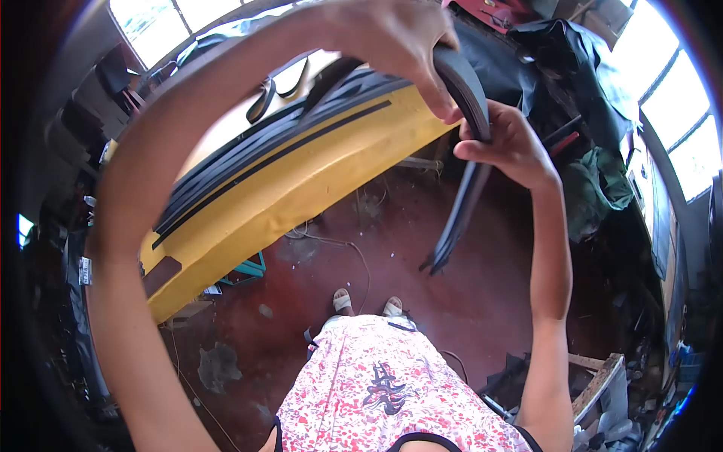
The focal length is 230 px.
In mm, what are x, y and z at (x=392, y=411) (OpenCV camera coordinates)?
(21, 221, 213)

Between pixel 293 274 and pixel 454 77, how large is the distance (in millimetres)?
1496

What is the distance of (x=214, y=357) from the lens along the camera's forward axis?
1.146 metres

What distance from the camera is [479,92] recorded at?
16.7 centimetres

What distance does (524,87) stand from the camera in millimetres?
822

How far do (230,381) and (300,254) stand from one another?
1159 mm

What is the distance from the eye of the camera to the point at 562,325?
0.250 m

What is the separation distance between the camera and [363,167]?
767 millimetres

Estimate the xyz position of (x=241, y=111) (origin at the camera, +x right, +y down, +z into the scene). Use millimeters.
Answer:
(-572, -496, 783)

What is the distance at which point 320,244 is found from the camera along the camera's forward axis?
4.857 feet

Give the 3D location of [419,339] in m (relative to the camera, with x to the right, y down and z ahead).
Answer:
(0.091, 0.229, 0.424)

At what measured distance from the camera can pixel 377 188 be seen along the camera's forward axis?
154.3 cm

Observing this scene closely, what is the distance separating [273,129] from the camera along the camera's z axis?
0.709m

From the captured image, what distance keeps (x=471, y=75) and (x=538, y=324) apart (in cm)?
36.8

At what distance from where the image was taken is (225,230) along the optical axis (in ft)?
2.250

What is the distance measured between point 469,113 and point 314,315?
4.757 feet
